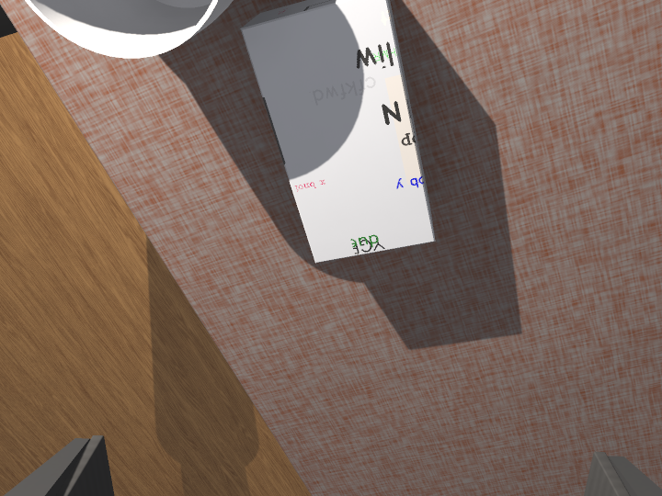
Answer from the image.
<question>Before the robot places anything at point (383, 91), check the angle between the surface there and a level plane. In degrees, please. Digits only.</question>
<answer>0</answer>
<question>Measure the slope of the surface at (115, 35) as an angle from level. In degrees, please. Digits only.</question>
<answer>89</answer>
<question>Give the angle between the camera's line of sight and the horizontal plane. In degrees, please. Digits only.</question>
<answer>59</answer>
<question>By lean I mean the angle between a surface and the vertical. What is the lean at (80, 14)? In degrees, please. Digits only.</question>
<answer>1</answer>
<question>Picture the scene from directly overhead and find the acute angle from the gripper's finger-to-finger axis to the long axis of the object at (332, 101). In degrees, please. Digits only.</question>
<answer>75</answer>
